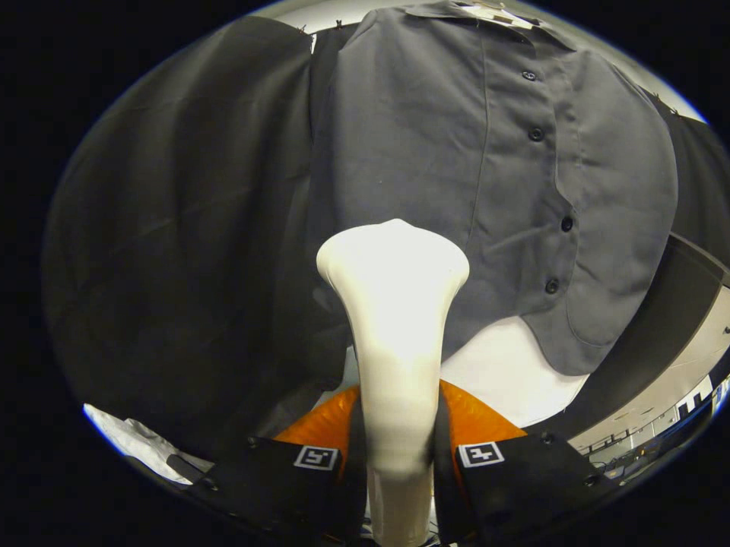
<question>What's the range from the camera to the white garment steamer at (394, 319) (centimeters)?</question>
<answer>11.4 cm</answer>
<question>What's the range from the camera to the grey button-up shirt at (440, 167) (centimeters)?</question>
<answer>22.1 cm</answer>
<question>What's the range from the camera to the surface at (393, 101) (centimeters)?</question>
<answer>19.9 cm</answer>
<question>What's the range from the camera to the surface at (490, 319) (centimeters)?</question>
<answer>25.4 cm</answer>
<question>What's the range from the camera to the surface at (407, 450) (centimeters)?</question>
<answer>7.9 cm</answer>
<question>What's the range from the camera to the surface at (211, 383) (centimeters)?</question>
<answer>68.6 cm</answer>
